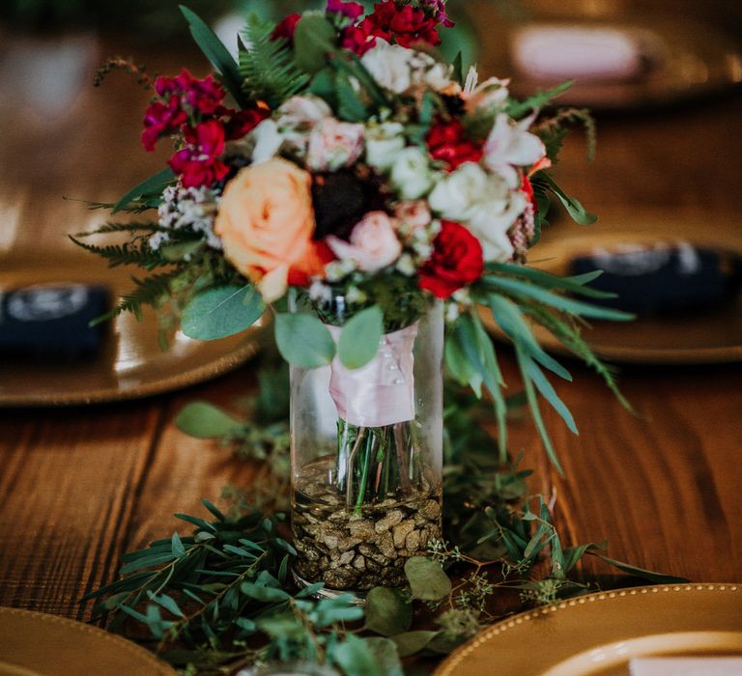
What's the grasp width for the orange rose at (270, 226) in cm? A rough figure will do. 8 cm.
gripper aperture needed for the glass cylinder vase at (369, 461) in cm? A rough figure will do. 10 cm.
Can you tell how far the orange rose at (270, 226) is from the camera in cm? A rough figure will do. 85 cm.
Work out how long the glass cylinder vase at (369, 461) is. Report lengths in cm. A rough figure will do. 20 cm.
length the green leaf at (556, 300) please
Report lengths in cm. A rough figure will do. 9 cm.
